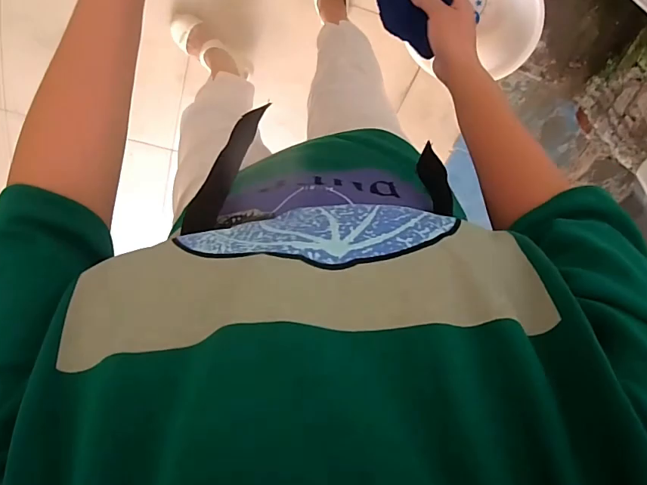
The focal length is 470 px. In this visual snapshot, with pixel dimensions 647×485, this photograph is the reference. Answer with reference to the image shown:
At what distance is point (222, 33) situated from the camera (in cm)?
108.0

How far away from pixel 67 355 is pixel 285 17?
1018mm

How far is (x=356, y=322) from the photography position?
0.193m

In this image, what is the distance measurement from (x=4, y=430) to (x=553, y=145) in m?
1.529

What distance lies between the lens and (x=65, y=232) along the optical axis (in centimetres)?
24.5

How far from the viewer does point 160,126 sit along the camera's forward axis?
123.6 centimetres

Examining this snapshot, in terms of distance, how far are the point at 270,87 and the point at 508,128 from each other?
2.766 feet

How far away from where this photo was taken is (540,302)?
213mm

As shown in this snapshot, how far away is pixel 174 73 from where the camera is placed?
3.879ft

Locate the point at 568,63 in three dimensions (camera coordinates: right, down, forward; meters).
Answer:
(0.699, -0.480, 1.105)

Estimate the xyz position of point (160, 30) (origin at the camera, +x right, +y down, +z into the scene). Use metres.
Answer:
(-0.436, -0.571, 1.111)

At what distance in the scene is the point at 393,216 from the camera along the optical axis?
250mm

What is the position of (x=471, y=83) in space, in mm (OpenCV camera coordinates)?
(143, -147, 407)

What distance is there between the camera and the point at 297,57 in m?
1.067

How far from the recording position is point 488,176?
39.7 centimetres
